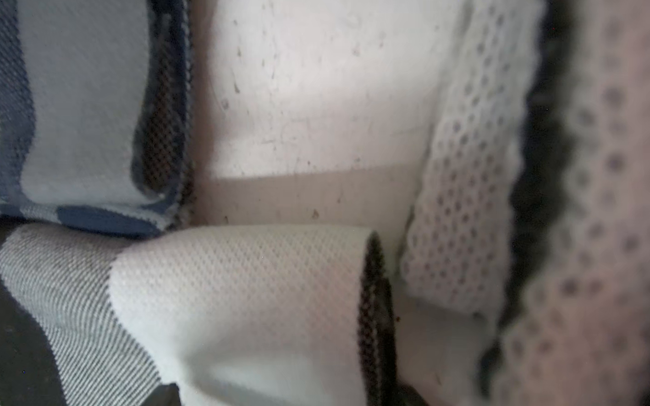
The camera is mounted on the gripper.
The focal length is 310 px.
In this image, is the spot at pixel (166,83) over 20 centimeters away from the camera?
Nope.
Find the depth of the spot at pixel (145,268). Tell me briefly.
8.2 centimeters.
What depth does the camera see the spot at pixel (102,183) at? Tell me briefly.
About 8.3 centimeters.
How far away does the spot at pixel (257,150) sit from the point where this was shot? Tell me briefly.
9.6 centimeters, roughly.
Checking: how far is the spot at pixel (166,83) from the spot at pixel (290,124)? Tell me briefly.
3.6 centimeters
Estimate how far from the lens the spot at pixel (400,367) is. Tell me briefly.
I'd say 9.3 centimeters.
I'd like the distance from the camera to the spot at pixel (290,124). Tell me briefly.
The camera is 9.2 centimeters from the spot at pixel (290,124).
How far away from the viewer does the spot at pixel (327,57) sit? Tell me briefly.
8.6 centimeters.
